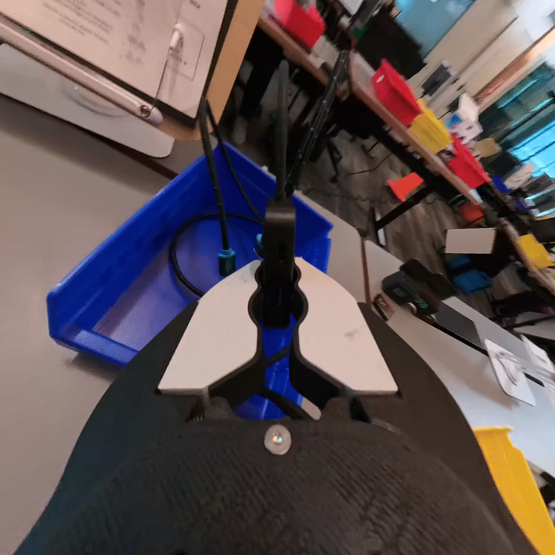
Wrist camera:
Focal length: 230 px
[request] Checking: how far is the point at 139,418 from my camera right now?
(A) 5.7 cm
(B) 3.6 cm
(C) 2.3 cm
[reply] A
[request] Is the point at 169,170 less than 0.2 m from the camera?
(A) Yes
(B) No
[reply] B
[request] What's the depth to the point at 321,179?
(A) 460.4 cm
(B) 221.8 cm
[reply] B
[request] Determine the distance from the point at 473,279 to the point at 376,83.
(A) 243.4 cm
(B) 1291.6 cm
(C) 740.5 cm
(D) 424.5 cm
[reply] A
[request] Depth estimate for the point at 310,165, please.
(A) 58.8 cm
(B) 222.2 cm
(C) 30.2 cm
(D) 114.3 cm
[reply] B
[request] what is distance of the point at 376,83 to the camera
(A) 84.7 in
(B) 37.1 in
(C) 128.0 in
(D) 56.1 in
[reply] D
